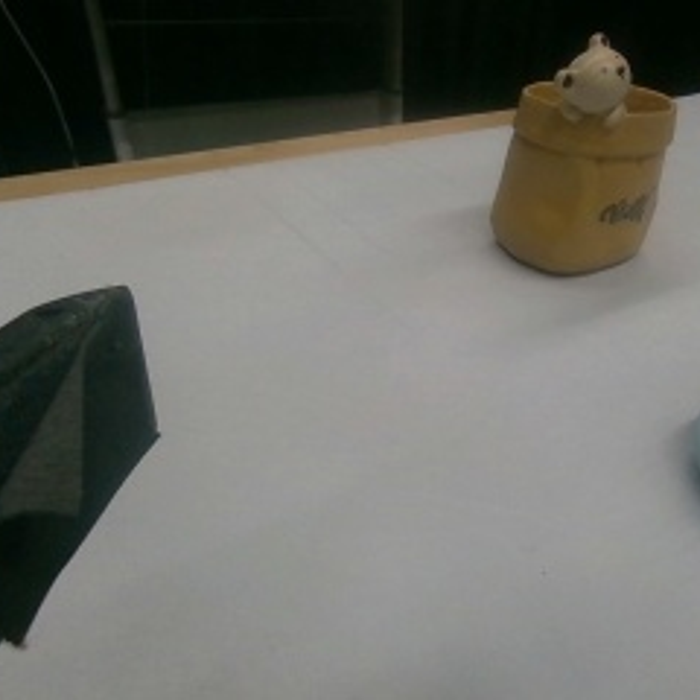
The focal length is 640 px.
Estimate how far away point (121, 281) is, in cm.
28.8
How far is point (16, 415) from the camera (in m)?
0.061
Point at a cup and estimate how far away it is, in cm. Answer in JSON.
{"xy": [581, 182], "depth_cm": 28.8}
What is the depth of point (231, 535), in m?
0.179
